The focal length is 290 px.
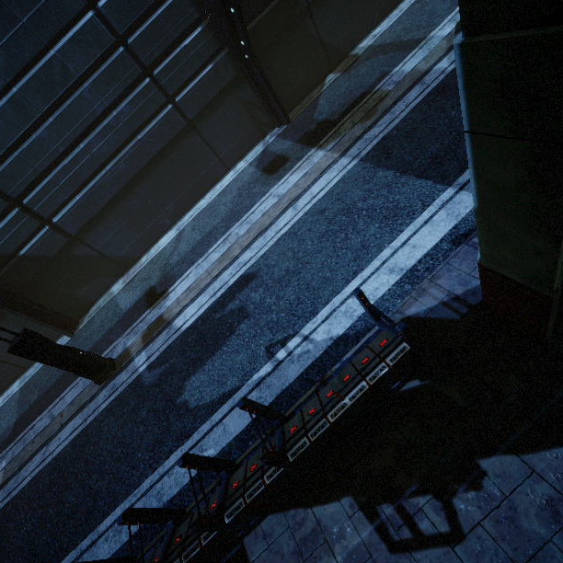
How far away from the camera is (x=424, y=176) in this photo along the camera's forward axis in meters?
6.34

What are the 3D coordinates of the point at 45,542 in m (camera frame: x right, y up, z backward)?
(-5.25, -5.81, -6.61)

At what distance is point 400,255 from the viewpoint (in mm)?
5602

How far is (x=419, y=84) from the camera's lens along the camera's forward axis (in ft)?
27.3

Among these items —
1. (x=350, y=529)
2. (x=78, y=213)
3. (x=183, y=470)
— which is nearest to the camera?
(x=350, y=529)

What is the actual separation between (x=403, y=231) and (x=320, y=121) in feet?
21.2

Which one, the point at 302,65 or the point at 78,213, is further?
the point at 302,65

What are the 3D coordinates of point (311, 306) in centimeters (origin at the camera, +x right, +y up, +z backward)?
(63, -53, -610)

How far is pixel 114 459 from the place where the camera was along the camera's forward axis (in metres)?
6.83

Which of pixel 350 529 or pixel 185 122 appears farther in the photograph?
pixel 185 122

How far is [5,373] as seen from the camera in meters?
12.3

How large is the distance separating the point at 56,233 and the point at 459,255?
12344 mm

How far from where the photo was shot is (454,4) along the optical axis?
9.65 m

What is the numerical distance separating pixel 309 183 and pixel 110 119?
6.88 metres

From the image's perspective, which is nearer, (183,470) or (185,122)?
(183,470)

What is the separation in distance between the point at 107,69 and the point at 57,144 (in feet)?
9.14

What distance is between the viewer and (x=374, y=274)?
568cm

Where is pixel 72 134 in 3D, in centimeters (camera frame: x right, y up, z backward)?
(-660, 463, -938)

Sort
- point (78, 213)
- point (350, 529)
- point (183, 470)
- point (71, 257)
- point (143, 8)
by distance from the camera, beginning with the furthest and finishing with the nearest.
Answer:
point (71, 257), point (78, 213), point (143, 8), point (183, 470), point (350, 529)

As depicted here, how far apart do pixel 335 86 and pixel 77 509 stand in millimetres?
14917

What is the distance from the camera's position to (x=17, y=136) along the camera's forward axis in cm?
884

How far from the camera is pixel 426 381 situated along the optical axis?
13.9 ft

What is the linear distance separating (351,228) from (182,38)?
8.73m
